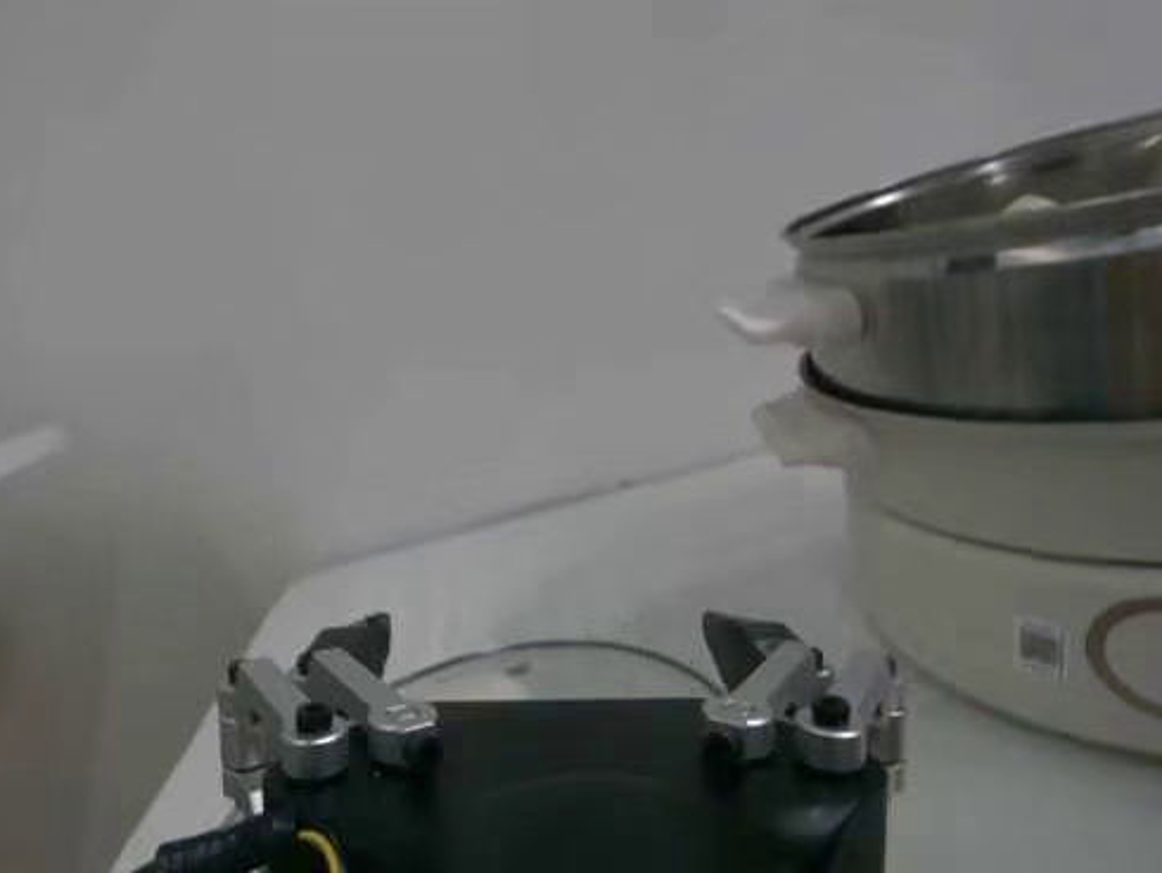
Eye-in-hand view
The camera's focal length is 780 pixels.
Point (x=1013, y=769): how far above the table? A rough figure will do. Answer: 0 mm
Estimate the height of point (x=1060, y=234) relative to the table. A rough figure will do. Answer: 213 mm
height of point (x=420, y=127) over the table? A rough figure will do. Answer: 352 mm
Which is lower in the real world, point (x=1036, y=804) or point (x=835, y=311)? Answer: point (x=1036, y=804)
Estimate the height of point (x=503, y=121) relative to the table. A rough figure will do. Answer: 337 mm
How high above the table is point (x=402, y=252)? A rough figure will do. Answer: 260 mm
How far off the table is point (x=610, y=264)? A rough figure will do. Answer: 201 mm
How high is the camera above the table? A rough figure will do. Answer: 266 mm
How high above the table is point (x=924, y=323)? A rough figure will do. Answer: 185 mm
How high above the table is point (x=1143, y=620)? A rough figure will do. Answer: 73 mm
